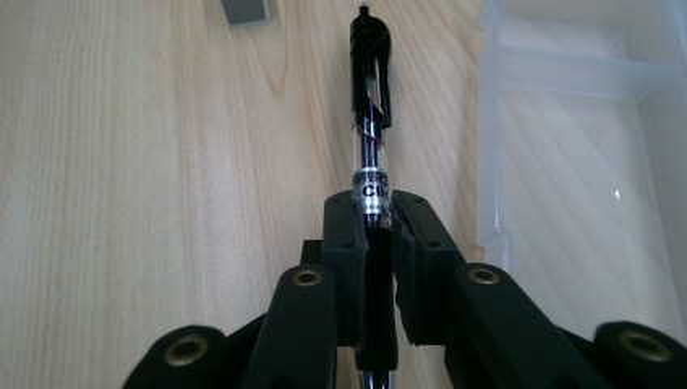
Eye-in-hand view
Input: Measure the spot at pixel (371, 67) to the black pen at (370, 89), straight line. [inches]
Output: 0.4 in
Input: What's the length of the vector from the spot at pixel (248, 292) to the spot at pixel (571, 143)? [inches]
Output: 5.3 in
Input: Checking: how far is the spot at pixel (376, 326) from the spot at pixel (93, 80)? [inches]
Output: 6.0 in
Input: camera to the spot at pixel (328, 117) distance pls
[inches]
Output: 5.6 in
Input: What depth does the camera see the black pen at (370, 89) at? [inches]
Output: 4.5 in
